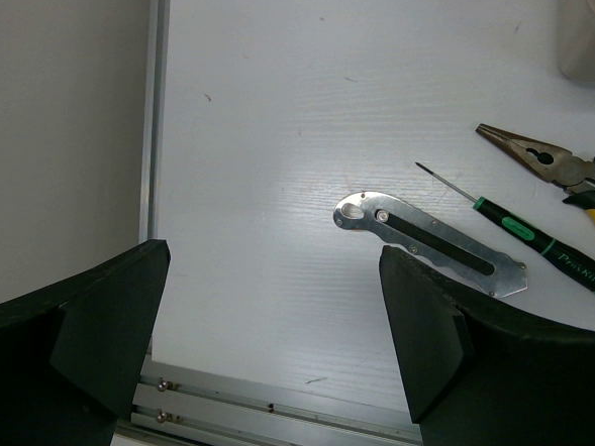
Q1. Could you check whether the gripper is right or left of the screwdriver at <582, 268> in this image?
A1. left

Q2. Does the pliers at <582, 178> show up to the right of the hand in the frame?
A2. yes

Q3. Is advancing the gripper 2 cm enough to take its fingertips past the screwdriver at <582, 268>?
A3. no

